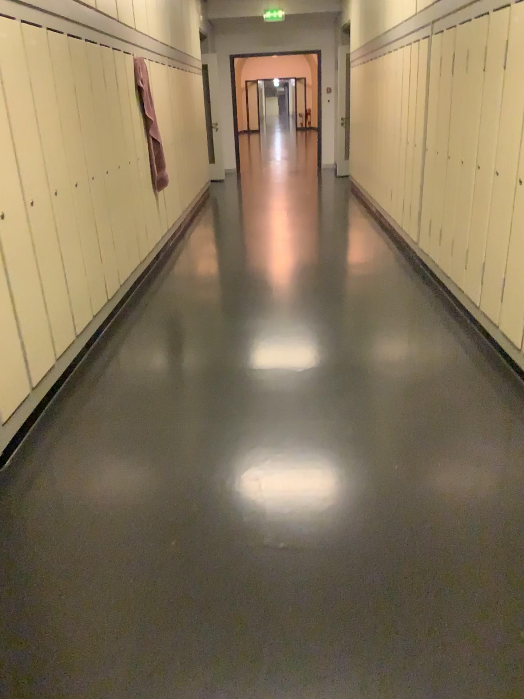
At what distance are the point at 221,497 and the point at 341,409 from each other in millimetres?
820

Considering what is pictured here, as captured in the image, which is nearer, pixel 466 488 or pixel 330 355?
pixel 466 488

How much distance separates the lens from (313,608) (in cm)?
170

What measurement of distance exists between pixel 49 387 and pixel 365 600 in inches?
78.5

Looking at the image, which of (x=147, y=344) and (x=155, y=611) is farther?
(x=147, y=344)

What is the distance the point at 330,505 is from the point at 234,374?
120cm

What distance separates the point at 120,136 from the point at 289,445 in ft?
9.98

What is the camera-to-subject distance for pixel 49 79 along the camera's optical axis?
2965 millimetres

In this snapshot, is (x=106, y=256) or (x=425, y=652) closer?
(x=425, y=652)

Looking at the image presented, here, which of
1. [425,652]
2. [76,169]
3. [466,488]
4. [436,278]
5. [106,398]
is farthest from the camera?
[436,278]

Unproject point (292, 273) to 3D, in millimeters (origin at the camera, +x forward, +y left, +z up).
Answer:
(4910, -263, 580)

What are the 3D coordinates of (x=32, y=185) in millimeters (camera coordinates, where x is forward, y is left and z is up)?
(2699, 1058, 724)

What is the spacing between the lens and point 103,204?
3.91m

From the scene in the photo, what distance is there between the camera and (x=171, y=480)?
2.32m

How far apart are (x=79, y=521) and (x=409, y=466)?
4.20 feet

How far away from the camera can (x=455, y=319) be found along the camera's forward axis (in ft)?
12.5

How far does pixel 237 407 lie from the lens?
284cm

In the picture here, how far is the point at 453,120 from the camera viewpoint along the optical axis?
380 cm

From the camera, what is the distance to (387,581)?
1776 millimetres

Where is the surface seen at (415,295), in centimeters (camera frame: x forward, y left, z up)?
(428, -113, 34)

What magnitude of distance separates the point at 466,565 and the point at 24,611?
136cm

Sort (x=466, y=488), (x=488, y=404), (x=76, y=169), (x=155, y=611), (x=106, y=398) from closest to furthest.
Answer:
1. (x=155, y=611)
2. (x=466, y=488)
3. (x=488, y=404)
4. (x=106, y=398)
5. (x=76, y=169)

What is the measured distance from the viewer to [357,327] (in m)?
3.72
